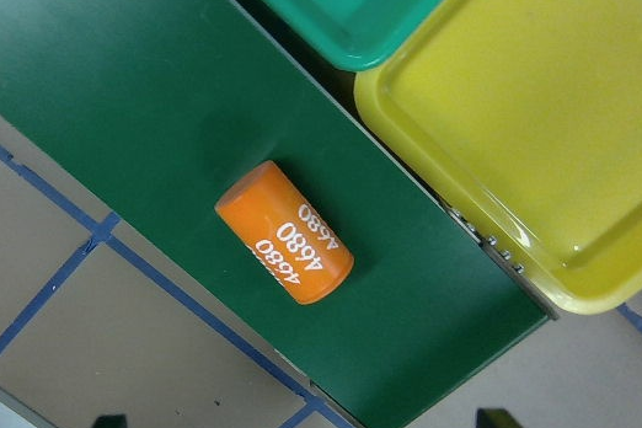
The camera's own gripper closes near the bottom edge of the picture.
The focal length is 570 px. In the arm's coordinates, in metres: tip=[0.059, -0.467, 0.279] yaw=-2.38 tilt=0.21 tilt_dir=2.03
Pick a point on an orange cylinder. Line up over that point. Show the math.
Orange cylinder: at (268, 213)
Where the gripper would land: (295, 223)
Error right in the image: about -0.016 m
Error up in the image: about 0.007 m
Image right, in the arm's axes = (cos(yaw), sin(yaw)) = (cos(-2.38), sin(-2.38)) = (-0.724, -0.690)
Image up, in the arm's axes = (-sin(yaw), cos(yaw)) = (0.690, -0.724)
Move = error right * image right + error up * image up = -0.016 * (-0.724, -0.690) + 0.007 * (0.690, -0.724) = (0.016, 0.006) m
Goal = tip + move = (0.059, -0.467) + (0.016, 0.006) = (0.075, -0.461) m
Distance to move = sqrt(0.016^2 + 0.006^2) = 0.017 m
Lined up already (within 0.02 m)? 0.017 < 0.02, so yes
